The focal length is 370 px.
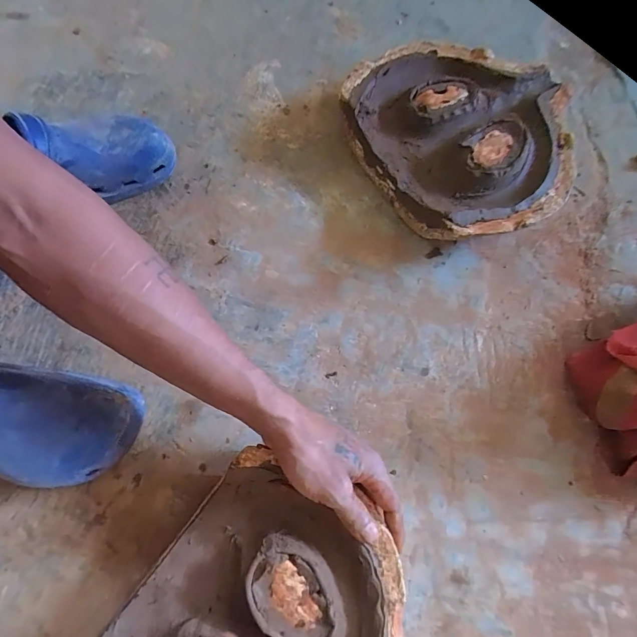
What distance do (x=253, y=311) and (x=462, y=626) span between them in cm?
37.8

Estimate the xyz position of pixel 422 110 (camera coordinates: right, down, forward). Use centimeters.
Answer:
(12.2, -24.2, 42.7)

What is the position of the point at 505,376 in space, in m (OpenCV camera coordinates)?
(0.209, 0.065, 0.410)

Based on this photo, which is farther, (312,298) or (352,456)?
(312,298)

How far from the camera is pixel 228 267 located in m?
0.443

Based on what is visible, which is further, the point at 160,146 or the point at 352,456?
the point at 160,146

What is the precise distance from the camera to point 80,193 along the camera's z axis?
0.249 m

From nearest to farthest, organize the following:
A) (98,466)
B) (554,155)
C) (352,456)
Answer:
(352,456) < (98,466) < (554,155)

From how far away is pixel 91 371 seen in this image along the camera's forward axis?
1.343 feet

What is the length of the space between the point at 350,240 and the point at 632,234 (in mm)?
351

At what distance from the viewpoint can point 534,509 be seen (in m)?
0.374

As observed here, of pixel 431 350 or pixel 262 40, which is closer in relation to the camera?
pixel 431 350

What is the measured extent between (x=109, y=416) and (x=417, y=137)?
1.476 ft

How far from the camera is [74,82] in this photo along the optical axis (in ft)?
1.709

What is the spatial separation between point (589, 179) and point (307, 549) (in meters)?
0.545

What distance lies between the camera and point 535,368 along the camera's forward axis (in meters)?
0.412

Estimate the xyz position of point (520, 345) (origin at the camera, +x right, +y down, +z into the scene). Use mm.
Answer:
(231, 31, 420)

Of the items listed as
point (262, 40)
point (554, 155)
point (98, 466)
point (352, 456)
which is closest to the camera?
point (352, 456)

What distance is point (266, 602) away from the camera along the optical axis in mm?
302

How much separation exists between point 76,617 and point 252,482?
21.8 centimetres

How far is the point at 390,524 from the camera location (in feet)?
1.060

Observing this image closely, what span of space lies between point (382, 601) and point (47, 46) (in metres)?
0.819

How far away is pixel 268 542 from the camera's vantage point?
318 mm
